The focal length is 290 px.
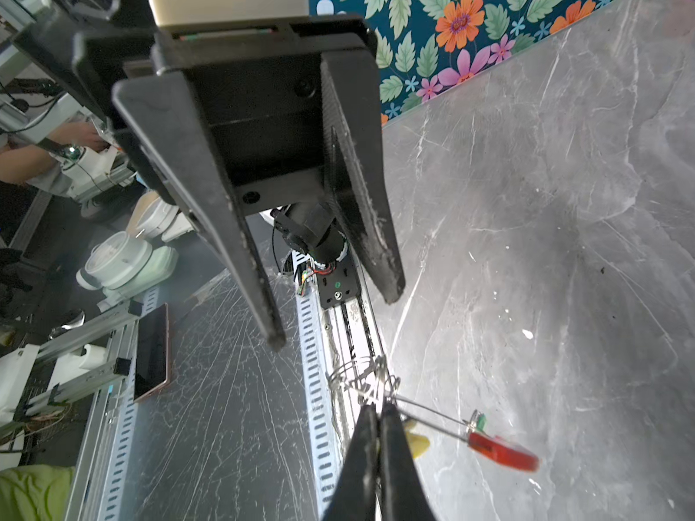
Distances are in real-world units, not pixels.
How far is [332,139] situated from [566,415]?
0.37m

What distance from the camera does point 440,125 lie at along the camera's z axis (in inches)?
22.19

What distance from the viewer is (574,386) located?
1.017 ft

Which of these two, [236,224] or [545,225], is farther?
[545,225]

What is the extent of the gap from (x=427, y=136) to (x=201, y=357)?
22.62 inches

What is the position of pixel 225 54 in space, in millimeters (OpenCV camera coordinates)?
(-39, -63, 98)

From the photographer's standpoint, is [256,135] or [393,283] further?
[256,135]

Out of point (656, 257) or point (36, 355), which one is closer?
point (656, 257)

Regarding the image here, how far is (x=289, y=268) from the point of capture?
1.848 feet

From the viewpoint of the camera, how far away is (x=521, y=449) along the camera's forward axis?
311mm

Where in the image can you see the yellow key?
(418,444)

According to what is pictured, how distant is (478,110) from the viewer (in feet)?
1.77

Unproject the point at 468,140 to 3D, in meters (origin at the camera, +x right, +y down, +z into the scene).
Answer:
(0.226, -0.211, 0.519)

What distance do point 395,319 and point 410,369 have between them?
0.07m

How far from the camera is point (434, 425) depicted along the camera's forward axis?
35.8 centimetres

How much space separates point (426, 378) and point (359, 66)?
366 millimetres

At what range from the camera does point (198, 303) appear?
62.3 centimetres

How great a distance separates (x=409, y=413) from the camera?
1.231 feet
